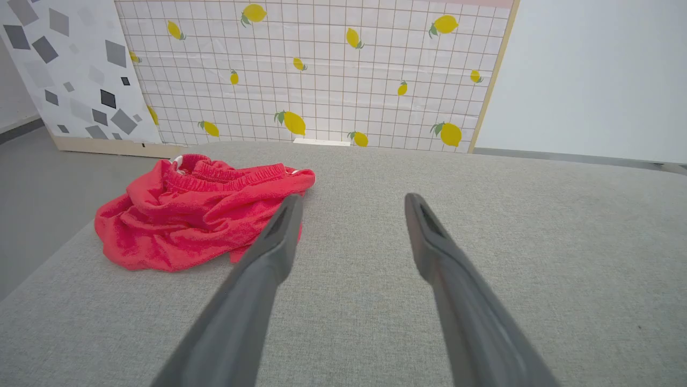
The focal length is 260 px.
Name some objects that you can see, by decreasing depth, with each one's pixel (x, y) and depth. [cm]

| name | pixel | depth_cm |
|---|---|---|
| white patterned board | [72, 58] | 91.8 |
| lemon print board | [414, 74] | 87.2 |
| red cloth | [170, 218] | 26.7 |

